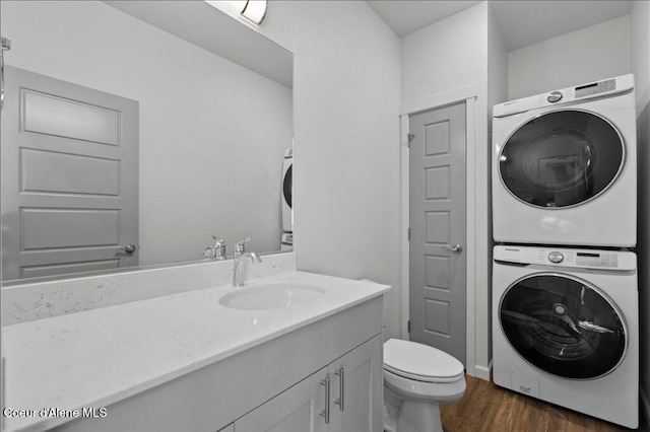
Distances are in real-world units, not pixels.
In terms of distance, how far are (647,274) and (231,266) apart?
7.61ft

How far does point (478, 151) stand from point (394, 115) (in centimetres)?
73

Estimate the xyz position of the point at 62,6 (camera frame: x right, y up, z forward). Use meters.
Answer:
(-0.79, 0.63, 0.95)

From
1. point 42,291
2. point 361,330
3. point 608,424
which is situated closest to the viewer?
point 42,291

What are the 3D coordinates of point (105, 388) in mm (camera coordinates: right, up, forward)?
(-386, -304, 552)

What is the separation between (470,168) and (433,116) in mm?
525

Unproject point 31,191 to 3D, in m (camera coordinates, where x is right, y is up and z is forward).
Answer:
(-0.84, 0.07, 0.90)

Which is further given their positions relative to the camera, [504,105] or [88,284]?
[504,105]

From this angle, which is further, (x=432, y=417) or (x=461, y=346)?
(x=461, y=346)

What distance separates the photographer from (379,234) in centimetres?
236

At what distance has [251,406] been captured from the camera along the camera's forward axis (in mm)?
795

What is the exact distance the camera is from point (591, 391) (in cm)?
174

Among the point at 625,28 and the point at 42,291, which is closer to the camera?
the point at 42,291

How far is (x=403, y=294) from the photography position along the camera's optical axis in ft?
8.53

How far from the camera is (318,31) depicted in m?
1.84

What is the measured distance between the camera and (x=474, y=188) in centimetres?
225

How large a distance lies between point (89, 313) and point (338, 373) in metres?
0.81

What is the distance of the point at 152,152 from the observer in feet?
3.82

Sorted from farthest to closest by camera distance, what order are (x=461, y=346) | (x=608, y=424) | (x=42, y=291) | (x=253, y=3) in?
(x=461, y=346)
(x=608, y=424)
(x=253, y=3)
(x=42, y=291)

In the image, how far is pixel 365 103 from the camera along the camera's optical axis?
87.5 inches

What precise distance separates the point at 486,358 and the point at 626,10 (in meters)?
2.74

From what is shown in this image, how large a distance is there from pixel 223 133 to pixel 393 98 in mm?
1645

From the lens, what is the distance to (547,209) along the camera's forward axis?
189 centimetres
